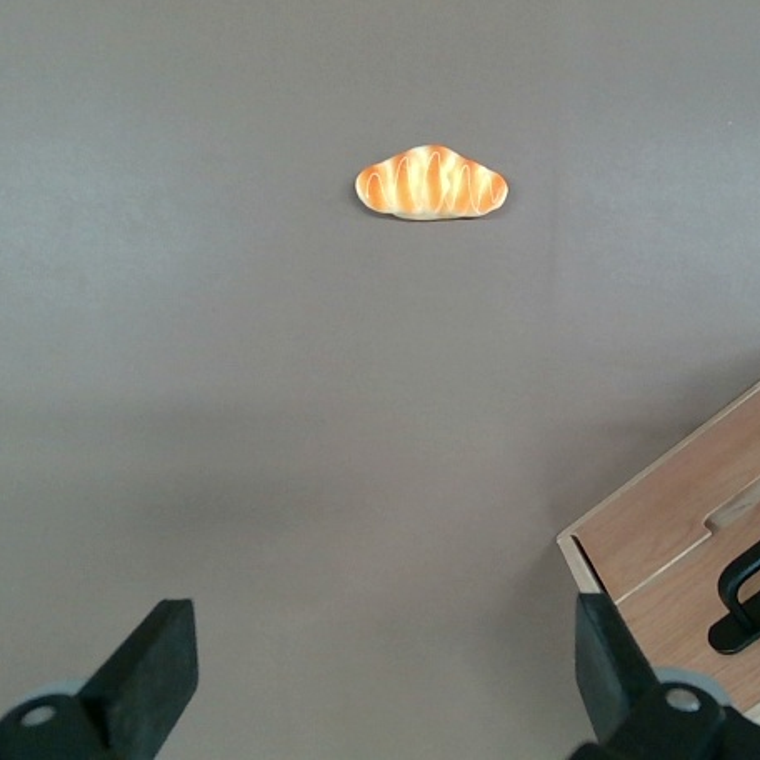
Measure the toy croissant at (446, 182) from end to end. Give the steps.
Actual span ≈ 13.5 cm
Endpoints: (355, 182), (505, 182)
Span in the image = 505 - 355 = 150 px
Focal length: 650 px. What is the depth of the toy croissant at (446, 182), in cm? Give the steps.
Distance from the camera = focal length × actual span / span in the image = 650 × 13.5 / 150 = 58.5 cm
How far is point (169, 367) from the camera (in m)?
0.621
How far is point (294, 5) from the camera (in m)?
0.586
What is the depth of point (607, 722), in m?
0.120
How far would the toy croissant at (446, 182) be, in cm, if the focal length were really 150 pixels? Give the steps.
Distance from the camera = focal length × actual span / span in the image = 150 × 13.5 / 150 = 13.5 cm
